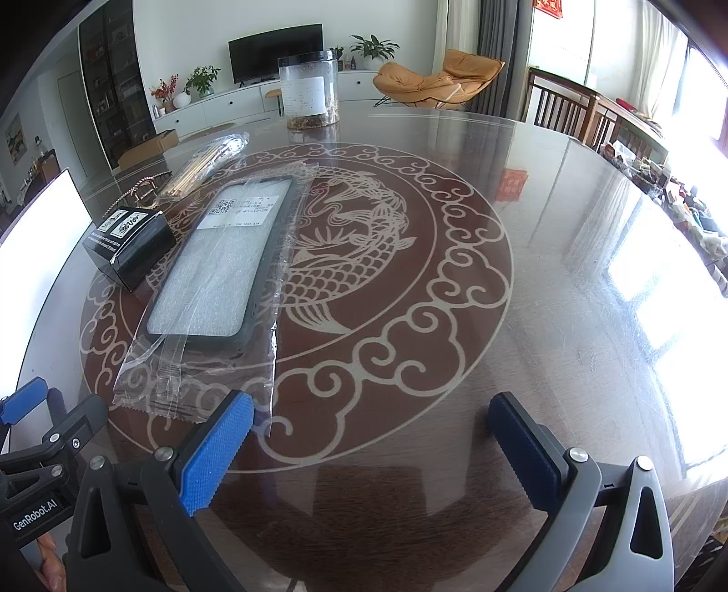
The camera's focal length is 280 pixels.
<question>Give me the depth of the spot at pixel column 364, row 507. Answer in a sentence.</question>
<answer>From the viewpoint of this photo, the spot at pixel column 364, row 507 is 9.2 cm away.</answer>
<question>How far back from the lens is the spot at pixel column 229, row 423? Answer in a sentence.</question>
<answer>Along the camera's viewing axis, the spot at pixel column 229, row 423 is 8.9 cm out.</answer>
<question>How far from the camera would you say the spot at pixel column 446, row 266 is? Answer in a sentence.</question>
<answer>From the lens, the spot at pixel column 446, row 266 is about 16.9 cm away.</answer>
<question>Who's farther from the camera here, the spot at pixel column 421, row 282 or the spot at pixel column 387, row 109? Answer in a sentence.</question>
<answer>Checking the spot at pixel column 421, row 282 against the spot at pixel column 387, row 109, the farther from the camera turns out to be the spot at pixel column 387, row 109.</answer>
<question>Please report the distance between the lens and the spot at pixel column 174, row 352. Answer in a sentence.</question>
<answer>Seen from the camera, the spot at pixel column 174, row 352 lies at a depth of 13.1 cm.</answer>
<question>Give me the depth of the spot at pixel column 509, row 115. Answer in a sentence.</question>
<answer>The distance between the lens and the spot at pixel column 509, row 115 is 173.6 cm.</answer>
